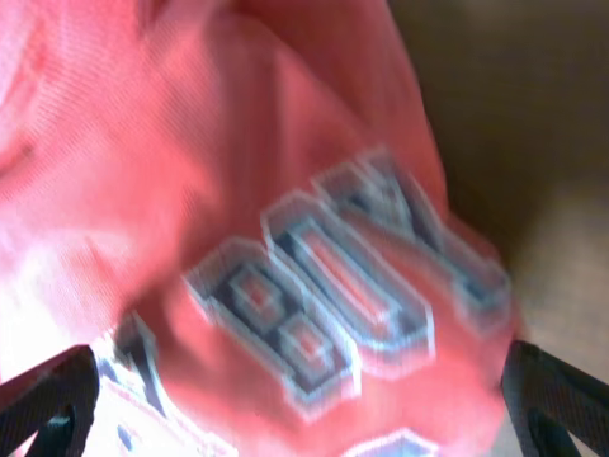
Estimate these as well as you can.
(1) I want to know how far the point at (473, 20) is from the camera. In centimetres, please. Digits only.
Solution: 13.7
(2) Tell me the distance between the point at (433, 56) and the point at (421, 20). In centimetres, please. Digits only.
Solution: 1.3
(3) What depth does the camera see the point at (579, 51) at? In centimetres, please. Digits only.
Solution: 12.7
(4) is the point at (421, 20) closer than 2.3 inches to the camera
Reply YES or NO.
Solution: NO
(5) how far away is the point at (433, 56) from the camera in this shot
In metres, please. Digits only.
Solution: 0.143
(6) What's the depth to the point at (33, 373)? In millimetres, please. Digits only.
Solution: 76
